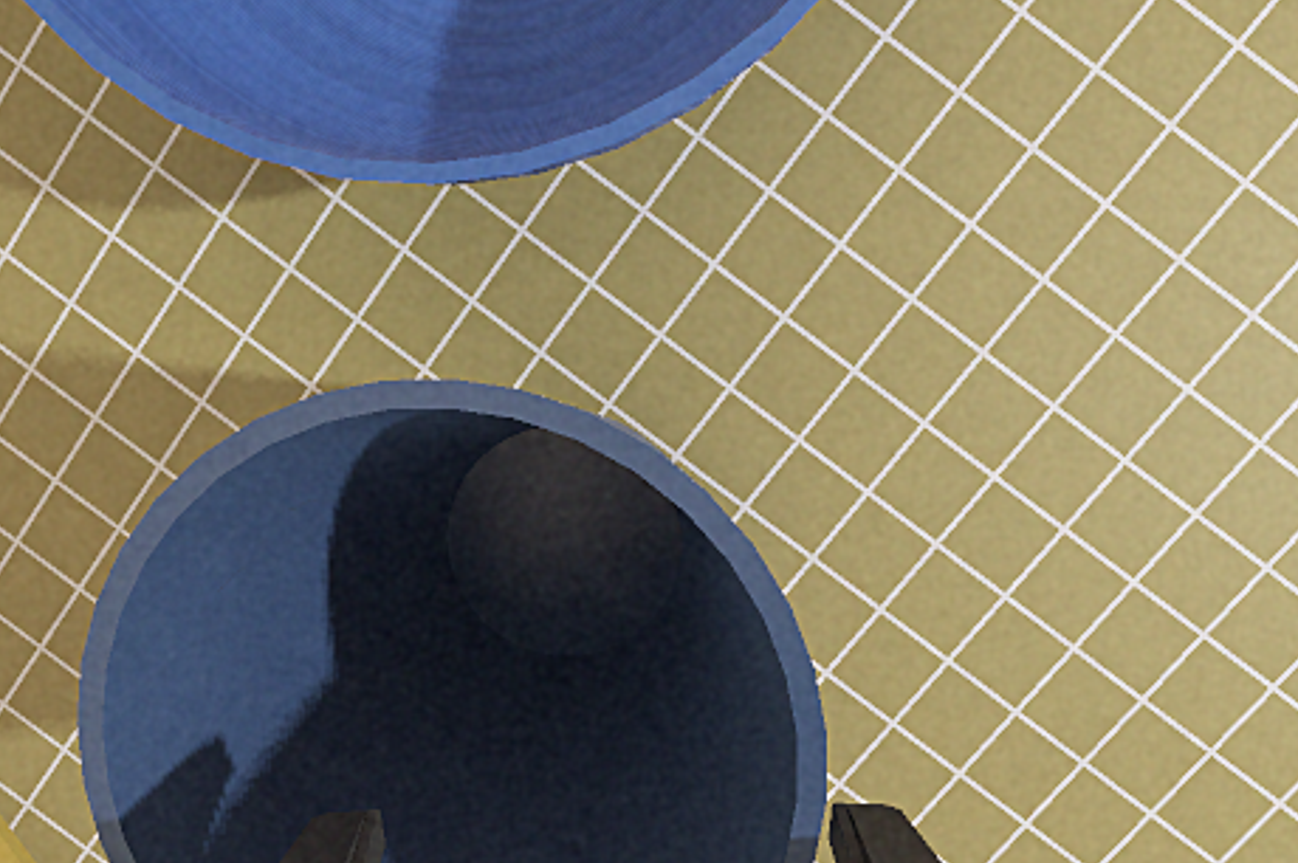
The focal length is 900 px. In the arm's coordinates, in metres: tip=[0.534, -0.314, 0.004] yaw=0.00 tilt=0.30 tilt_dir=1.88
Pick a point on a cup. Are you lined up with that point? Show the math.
Cup: pixel (458, 698)
Where the gripper would land: (644, 581)
Gap right in the picture: about -0.035 m
Gap up in the picture: about -0.015 m
Picture right, in the arm's axes = (cos(yaw), sin(yaw)) = (cos(0.00), sin(0.00)) = (1.000, 0.000)
Picture up, in the arm's axes = (-sin(yaw), cos(yaw)) = (0.000, 1.000)
Move = gap right * picture right + gap up * picture up = -0.035 * (1.000, 0.000) + (-0.015) * (0.000, 1.000) = (-0.035, -0.015) m
New position = tip + move = (0.534, -0.314) + (-0.035, -0.015) = (0.499, -0.329) m
Length of the move = sqrt((-0.035)^2 + (-0.015)^2) = 0.038 m
Lined up (within 0.02 m)? 0.038 >= 0.02, so no
